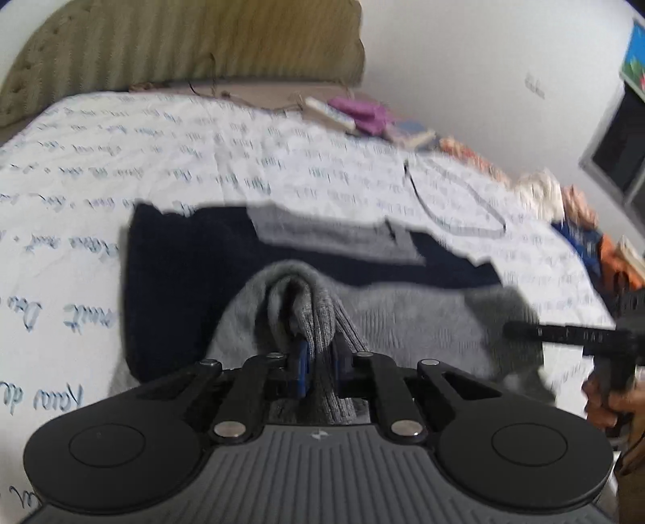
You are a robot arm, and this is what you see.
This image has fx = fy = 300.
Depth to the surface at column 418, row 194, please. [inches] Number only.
20.7

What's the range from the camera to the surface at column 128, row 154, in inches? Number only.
12.2

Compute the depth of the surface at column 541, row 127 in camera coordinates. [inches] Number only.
59.4

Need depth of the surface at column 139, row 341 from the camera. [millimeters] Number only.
154

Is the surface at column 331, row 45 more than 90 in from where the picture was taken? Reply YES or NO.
NO.

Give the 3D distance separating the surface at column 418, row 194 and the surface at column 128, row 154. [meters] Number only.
0.477

